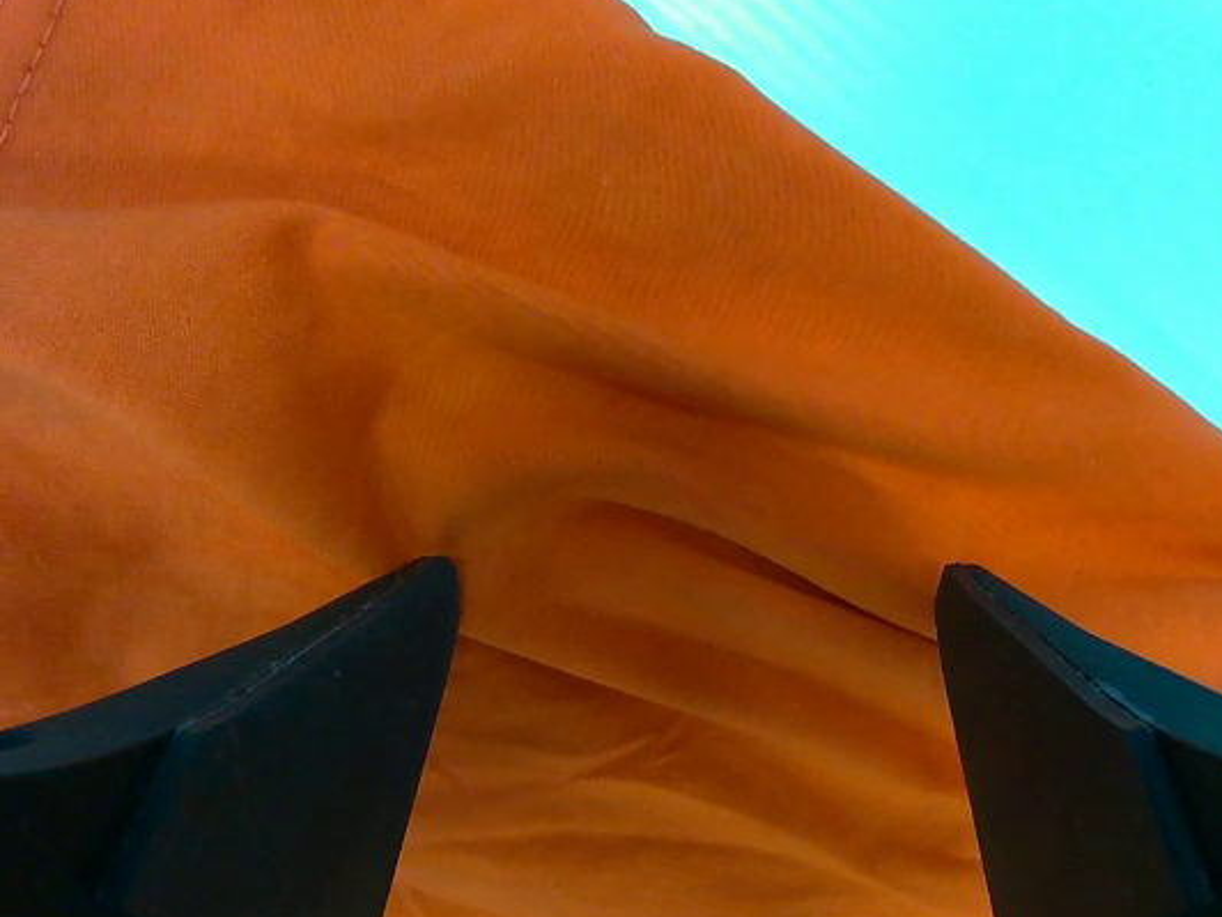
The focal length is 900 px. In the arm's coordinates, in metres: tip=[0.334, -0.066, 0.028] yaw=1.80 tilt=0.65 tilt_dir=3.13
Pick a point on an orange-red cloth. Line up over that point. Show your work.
Orange-red cloth: at (400, 258)
Going straight down, the gripper lands at: (680, 548)
Offset right in the picture ≈ -0.045 m
Offset up in the picture ≈ 0.053 m
Picture right, in the arm's axes = (cos(yaw), sin(yaw)) = (cos(1.80), sin(1.80)) = (-0.227, 0.974)
Picture up, in the arm's axes = (-sin(yaw), cos(yaw)) = (-0.974, -0.227)
Move = offset right * picture right + offset up * picture up = -0.045 * (-0.227, 0.974) + 0.053 * (-0.974, -0.227) = (-0.041, -0.056) m
Target = tip + move = (0.334, -0.066) + (-0.041, -0.056) = (0.293, -0.122) m
Length of the move = sqrt((-0.041)^2 + (-0.056)^2) = 0.069 m
Already lined up (within 0.02 m)? 0.069 >= 0.02, so no
